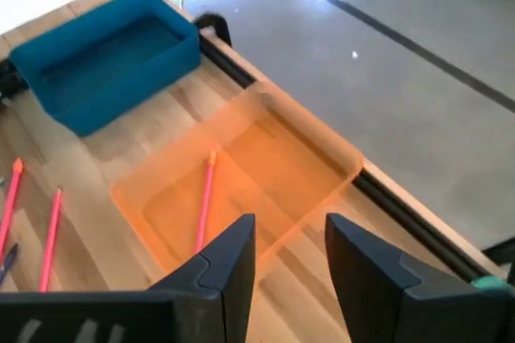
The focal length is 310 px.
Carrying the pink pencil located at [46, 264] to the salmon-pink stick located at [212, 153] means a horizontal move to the right in the frame.
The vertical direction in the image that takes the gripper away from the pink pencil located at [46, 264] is up.
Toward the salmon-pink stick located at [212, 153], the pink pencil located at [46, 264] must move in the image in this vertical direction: up.
